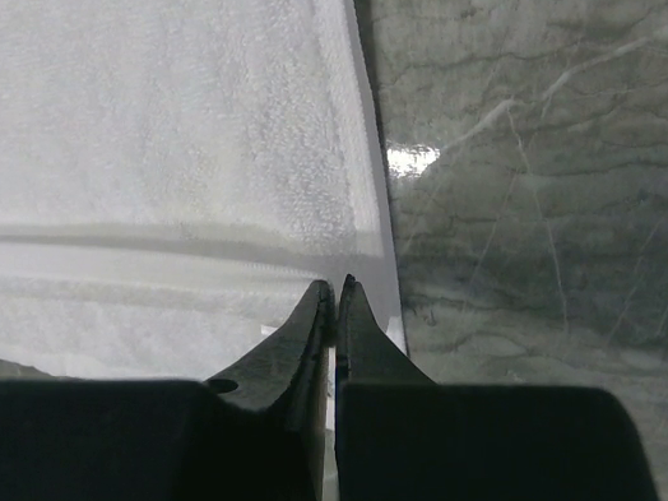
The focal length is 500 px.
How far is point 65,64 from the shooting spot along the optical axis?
0.576ft

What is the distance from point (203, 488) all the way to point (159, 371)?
21.8 cm

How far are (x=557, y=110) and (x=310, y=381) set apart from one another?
0.089m

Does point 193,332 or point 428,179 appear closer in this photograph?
point 428,179

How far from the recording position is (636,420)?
0.146m

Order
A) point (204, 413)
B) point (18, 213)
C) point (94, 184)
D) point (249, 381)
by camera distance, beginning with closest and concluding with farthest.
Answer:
1. point (204, 413)
2. point (249, 381)
3. point (94, 184)
4. point (18, 213)

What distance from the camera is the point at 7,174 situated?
22.0 centimetres

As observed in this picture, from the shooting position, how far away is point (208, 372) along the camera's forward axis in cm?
22.4

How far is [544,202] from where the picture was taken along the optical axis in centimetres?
13.0

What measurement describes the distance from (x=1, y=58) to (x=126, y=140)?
61 millimetres

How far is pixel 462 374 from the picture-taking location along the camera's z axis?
0.167m

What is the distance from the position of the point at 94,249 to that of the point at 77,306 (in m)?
0.044

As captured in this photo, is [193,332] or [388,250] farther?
[193,332]

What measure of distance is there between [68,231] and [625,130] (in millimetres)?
214

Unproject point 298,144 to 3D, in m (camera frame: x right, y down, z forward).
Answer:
(-0.010, -0.032, 0.149)

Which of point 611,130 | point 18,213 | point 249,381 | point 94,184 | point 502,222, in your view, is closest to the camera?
point 249,381

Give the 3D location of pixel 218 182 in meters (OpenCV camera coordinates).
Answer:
(-0.039, -0.023, 0.169)

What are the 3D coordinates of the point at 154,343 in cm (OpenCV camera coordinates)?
(-8.1, 4.2, 23.1)

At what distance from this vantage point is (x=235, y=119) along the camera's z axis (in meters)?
0.155

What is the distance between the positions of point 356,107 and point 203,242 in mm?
82

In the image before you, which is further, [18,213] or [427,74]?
[18,213]

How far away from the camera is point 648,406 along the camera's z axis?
14.2 centimetres

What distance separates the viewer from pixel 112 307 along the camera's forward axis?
23.2 centimetres
